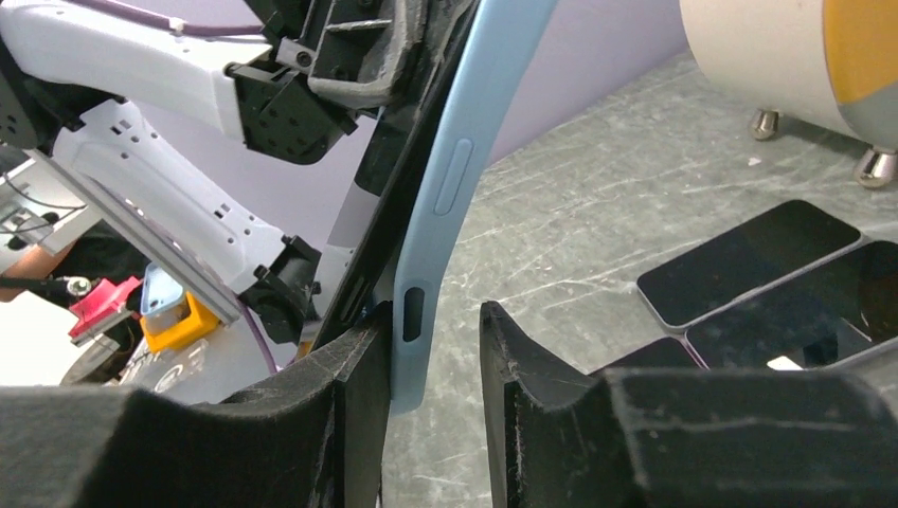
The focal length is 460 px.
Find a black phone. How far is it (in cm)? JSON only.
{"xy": [793, 237], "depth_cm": 34.3}
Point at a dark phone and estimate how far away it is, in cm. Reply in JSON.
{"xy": [665, 354], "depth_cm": 32.5}
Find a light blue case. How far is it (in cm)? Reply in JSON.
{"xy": [490, 52], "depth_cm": 8.8}
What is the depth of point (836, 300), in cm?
29.3
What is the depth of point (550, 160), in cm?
65.4
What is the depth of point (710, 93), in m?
0.571
